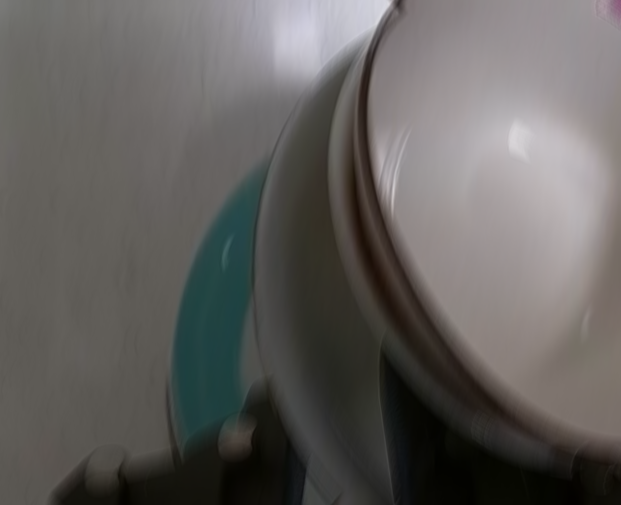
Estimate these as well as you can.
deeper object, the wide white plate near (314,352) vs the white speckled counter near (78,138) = The white speckled counter
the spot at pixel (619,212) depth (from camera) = 5 in
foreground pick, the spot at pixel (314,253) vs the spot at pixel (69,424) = The spot at pixel (314,253)
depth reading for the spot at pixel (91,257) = 7 in
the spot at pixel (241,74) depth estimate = 9 in
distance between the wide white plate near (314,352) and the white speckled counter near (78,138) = 7 in
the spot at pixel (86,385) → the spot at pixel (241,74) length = 7 in
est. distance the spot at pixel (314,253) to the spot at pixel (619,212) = 4 in
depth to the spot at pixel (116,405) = 7 in
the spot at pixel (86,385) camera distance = 7 in
